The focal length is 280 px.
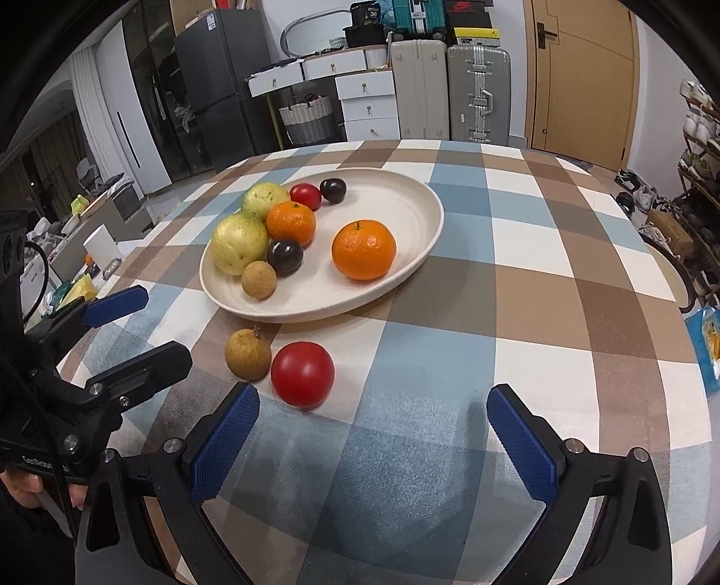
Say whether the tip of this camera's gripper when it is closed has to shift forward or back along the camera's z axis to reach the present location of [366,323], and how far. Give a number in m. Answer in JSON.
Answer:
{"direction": "forward", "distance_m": 0.043}

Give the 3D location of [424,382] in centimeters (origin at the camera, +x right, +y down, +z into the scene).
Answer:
(2.7, 3.8, 14.2)

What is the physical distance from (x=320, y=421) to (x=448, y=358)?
0.078 m

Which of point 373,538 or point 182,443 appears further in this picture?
point 373,538

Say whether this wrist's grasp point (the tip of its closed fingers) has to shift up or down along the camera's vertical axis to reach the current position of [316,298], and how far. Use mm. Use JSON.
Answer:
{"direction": "up", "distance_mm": 45}

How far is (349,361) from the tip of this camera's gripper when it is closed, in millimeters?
32

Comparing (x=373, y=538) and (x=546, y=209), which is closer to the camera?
(x=373, y=538)

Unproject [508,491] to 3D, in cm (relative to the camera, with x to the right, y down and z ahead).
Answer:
(6.3, 8.5, 9.8)

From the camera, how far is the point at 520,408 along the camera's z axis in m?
0.086

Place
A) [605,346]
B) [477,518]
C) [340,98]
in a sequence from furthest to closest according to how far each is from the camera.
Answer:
1. [340,98]
2. [605,346]
3. [477,518]

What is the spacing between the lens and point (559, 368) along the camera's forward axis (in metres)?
0.132

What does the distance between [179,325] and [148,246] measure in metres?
0.252

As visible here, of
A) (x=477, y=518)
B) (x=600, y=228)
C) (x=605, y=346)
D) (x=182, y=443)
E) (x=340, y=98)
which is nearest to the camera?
(x=182, y=443)

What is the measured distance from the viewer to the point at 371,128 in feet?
4.850

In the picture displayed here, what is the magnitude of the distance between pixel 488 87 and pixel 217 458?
1.740 metres

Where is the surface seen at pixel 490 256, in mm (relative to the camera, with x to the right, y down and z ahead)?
(89, -42, 196)

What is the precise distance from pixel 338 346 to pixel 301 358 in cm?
3.8

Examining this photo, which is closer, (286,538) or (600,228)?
(286,538)

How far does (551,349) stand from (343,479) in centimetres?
13.7

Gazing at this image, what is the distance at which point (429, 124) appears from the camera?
136.4 centimetres

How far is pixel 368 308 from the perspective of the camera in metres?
0.180

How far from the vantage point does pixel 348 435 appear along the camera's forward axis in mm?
129

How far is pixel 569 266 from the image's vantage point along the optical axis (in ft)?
0.593

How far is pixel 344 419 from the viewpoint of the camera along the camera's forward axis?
0.134 m

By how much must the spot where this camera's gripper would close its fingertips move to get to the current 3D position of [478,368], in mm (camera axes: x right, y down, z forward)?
(56, -5, 13)

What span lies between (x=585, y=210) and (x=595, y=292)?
5.51 inches

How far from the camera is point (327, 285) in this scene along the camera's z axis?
0.635 feet
